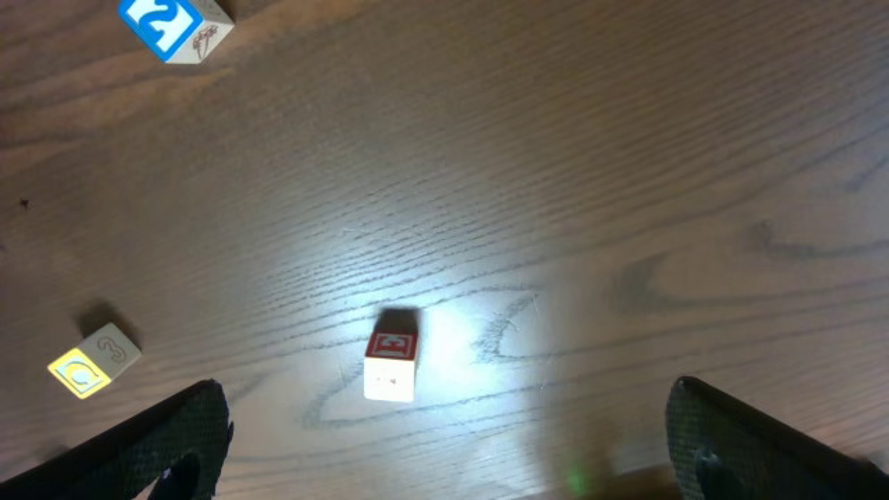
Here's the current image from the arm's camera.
Prompt: I'm curious how wide the cube seen at (391, 356) is.
Response: Approximately 3.1 centimeters.

Prompt: Depth estimate for the block seen at (93, 363), please.
Response: The depth is 27.6 centimeters.

Prompt: In the actual world, the cube seen at (391, 356) is how far from the block seen at (93, 363)?
Response: approx 18.6 centimeters

